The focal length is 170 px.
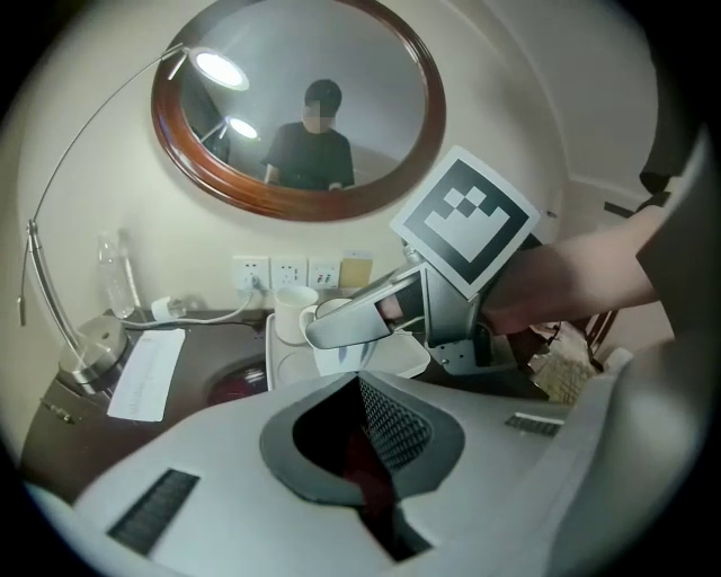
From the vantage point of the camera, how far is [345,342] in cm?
13.8

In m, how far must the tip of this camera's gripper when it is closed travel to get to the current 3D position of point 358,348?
0.05

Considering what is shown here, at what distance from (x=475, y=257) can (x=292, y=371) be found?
298mm

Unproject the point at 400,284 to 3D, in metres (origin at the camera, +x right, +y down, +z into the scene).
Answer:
(0.030, 0.000, 0.120)

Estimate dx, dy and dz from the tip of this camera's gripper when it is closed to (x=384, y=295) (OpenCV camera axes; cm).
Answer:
(1.1, -4.5, 1.3)

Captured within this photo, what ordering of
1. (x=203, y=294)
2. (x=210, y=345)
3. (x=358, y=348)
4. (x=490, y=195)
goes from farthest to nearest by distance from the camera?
1. (x=203, y=294)
2. (x=210, y=345)
3. (x=358, y=348)
4. (x=490, y=195)

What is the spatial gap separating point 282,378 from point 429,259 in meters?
0.27

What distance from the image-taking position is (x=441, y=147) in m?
0.45

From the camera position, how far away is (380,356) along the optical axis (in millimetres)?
339

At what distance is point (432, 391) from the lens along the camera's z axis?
2.38 inches

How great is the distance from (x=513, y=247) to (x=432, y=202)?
2.46 inches

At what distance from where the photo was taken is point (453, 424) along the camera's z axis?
0.04 meters

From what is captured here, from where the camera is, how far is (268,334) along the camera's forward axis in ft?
1.01

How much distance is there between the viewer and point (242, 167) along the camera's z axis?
0.28 meters

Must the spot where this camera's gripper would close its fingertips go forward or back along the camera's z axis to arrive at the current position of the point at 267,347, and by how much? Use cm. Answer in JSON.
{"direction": "forward", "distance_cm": 16.7}

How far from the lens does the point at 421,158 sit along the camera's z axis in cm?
42.7

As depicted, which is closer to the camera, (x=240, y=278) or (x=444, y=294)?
(x=444, y=294)

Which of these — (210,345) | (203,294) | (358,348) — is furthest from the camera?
(203,294)

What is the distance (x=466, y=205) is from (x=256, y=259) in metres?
0.43

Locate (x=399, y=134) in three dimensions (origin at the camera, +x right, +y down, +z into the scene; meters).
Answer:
(0.115, -0.422, 0.379)

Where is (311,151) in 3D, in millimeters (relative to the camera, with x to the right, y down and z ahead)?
(-107, -303, 322)

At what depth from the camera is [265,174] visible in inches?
11.99

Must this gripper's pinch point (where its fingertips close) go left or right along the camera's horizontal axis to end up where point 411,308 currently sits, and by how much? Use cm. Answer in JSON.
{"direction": "right", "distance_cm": 3.2}

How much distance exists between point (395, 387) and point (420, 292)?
2.84 inches

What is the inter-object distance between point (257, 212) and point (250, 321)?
25.4 cm

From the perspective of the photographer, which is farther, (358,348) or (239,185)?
(239,185)

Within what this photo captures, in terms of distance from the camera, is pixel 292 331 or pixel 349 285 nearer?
pixel 292 331
